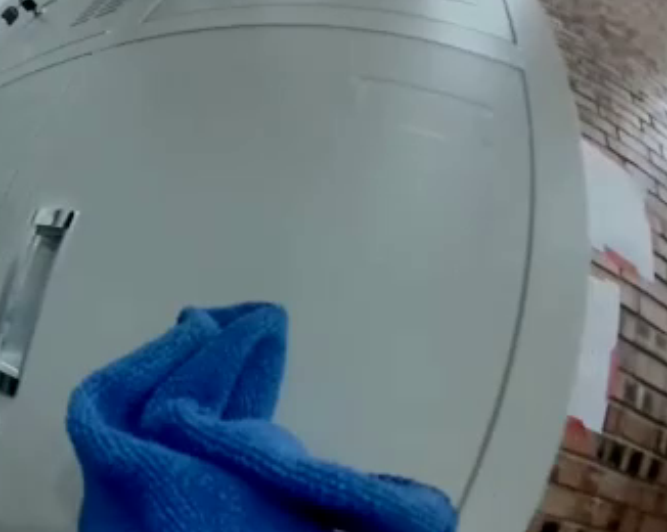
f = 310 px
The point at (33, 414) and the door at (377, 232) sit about 7 inches from each other.
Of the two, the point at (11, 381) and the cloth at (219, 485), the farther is the point at (11, 381).
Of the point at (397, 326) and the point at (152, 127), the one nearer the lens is the point at (397, 326).
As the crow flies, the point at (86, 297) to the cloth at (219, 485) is 4 inches.
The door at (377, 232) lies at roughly 5 inches from the camera.
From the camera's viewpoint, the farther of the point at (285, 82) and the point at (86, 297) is the point at (285, 82).
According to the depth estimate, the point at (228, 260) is 5 inches from the camera.
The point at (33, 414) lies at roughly 3 inches from the camera.
